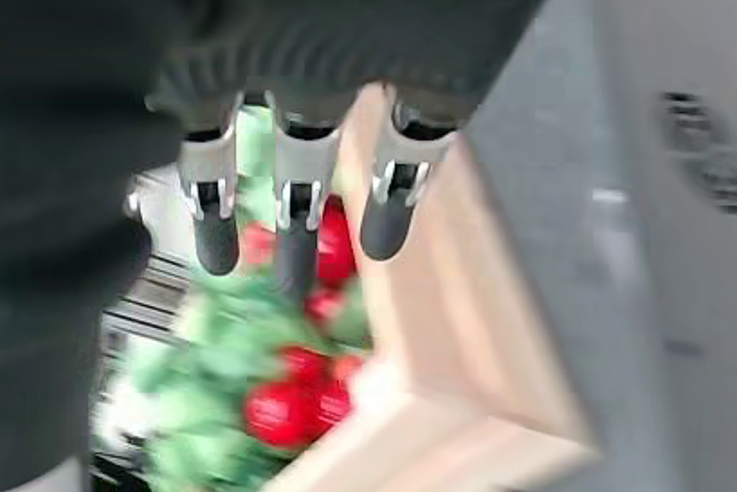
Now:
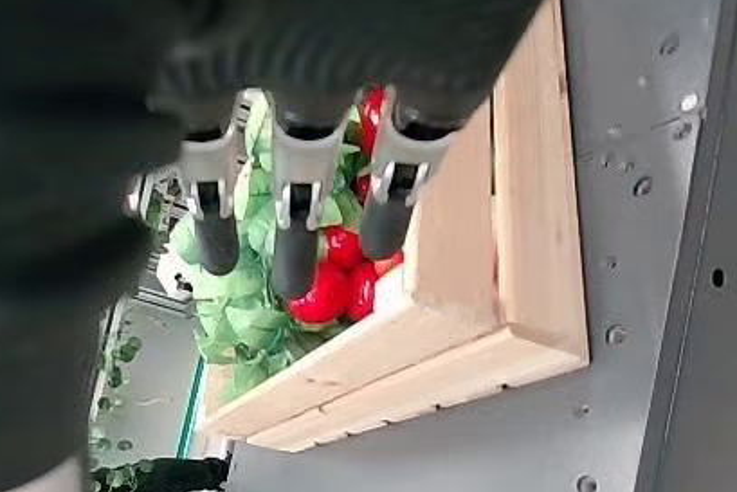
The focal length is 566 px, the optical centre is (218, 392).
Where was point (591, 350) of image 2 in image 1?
[600, 441]
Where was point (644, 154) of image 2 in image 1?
[587, 248]
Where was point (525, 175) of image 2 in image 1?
[482, 276]
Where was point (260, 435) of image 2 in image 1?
out of view
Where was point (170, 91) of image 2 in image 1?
on the gripper
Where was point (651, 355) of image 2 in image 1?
[663, 431]
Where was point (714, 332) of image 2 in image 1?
[715, 403]
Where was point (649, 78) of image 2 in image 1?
[574, 185]
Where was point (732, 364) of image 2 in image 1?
out of view
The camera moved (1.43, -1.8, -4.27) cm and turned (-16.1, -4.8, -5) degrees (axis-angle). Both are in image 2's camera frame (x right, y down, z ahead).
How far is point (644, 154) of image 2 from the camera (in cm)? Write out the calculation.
Match in image 1: (587, 248)
Lens distortion: small
Without the rotation = (587, 248) rotated by (16.1, 4.8, 5) degrees = (730, 87)
Parallax in x = 730 - 644 = 86 px
Pixels from centre = 730 - 218 = 512 px
Depth = (focal length * move right - pixels from centre * move ahead) / parallax = (566 * 1.43 - 512 * (-4.27)) / 86 = (809.38 - (-2186.24)) / 86 = 2995.62 / 86 = 34.8 cm
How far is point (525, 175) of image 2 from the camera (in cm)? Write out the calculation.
Match in image 1: (482, 276)
Lens distortion: small
Without the rotation = (482, 276) rotated by (16.1, 4.8, 5) degrees = (592, 115)
Parallax in x = 592 - 525 = 67 px
Pixels from centre = 592 - 218 = 374 px
Depth = (focal length * move right - pixels from centre * move ahead) / parallax = (566 * 1.43 - 374 * (-4.27)) / 67 = (809.38 - (-1596.98)) / 67 = 2406.36 / 67 = 35.9 cm
